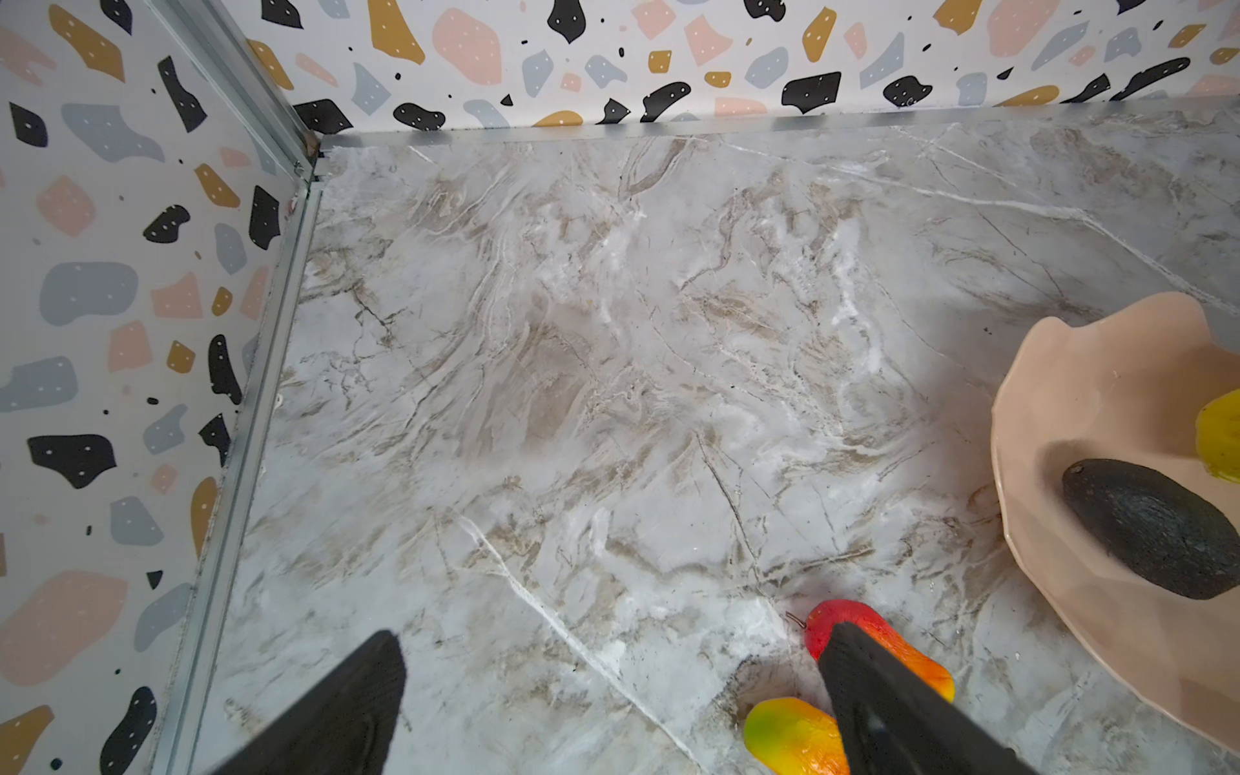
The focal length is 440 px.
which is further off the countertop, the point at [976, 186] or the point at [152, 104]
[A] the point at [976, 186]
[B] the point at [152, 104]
[B] the point at [152, 104]

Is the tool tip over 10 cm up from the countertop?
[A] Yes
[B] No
[A] Yes

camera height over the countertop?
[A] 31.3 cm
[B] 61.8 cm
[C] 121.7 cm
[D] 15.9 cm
[A] 31.3 cm

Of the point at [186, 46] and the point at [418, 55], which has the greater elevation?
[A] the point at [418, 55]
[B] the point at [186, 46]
[B] the point at [186, 46]

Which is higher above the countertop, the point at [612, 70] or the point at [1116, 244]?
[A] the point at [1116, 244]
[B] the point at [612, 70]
[B] the point at [612, 70]

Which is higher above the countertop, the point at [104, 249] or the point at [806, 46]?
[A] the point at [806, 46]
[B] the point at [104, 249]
[B] the point at [104, 249]

